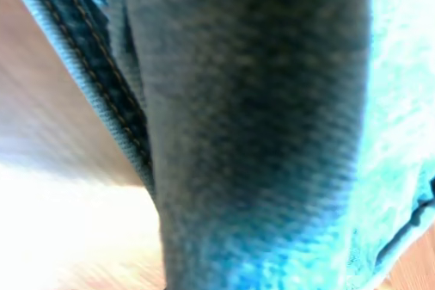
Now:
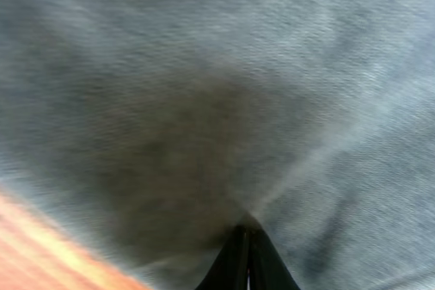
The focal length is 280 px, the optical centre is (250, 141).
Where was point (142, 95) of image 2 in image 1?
out of view
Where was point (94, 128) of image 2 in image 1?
out of view
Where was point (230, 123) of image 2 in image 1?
out of view
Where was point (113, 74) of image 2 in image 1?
out of view
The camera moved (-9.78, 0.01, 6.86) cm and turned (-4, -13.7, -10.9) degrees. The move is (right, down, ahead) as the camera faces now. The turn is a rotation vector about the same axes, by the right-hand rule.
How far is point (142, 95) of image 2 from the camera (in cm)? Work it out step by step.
Match in image 1: out of view, so can't triangulate
Estimated depth: about 8.5 cm
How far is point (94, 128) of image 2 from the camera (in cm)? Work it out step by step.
Match in image 1: out of view, so can't triangulate
Estimated depth: about 8.6 cm
